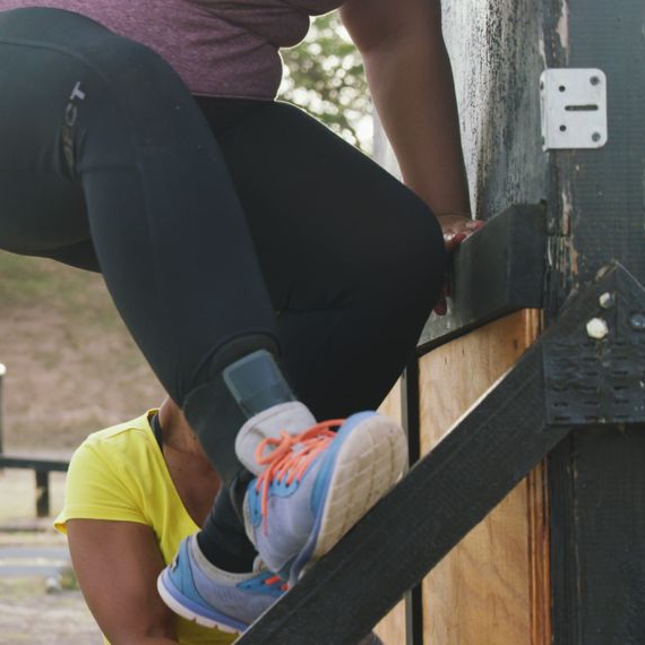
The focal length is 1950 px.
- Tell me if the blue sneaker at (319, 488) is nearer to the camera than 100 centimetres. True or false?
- false
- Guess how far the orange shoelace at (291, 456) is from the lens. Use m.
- 1.898 metres
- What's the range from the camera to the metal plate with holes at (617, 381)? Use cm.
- 203.2 centimetres
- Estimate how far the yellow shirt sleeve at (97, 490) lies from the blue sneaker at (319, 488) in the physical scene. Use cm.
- 120.0 centimetres
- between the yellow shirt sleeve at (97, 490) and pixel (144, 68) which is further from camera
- the yellow shirt sleeve at (97, 490)
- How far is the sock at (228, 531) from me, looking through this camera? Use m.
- 2.152 metres
